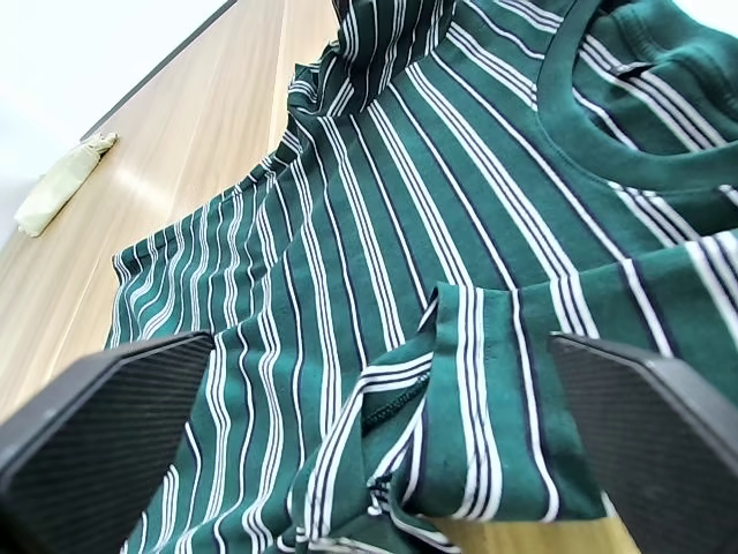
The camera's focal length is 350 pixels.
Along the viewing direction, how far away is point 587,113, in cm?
15.9 centimeters
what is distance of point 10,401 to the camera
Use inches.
13.4 inches
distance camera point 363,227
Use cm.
20.2 centimeters
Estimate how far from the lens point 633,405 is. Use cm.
6.1 centimeters
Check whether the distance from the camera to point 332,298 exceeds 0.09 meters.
Yes
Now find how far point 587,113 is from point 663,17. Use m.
0.058 meters
